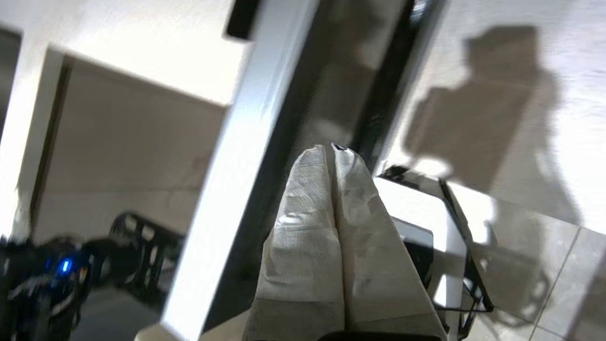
> the camera and pixel (129, 48) more than 21 inches apart?
1) Yes
2) No
1
> Distance from camera: which is greater, pixel (143, 241) or pixel (513, 22)?
1) pixel (143, 241)
2) pixel (513, 22)
1
> How far is pixel (490, 337) beyond pixel (527, 180) as seen from the camera?
1) 66.8 inches
2) 102.0 inches
3) 43.7 inches
4) 28.7 inches
4
